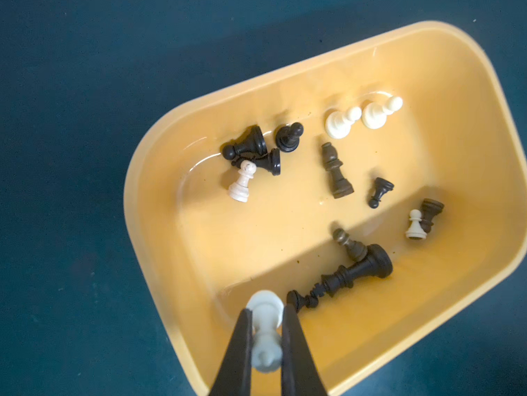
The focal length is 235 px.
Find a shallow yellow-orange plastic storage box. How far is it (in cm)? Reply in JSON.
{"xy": [475, 152], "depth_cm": 17.2}
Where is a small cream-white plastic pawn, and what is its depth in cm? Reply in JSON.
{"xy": [266, 337], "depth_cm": 8.1}
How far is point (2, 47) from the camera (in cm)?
15.6
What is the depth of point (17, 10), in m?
0.16
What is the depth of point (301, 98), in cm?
16.8
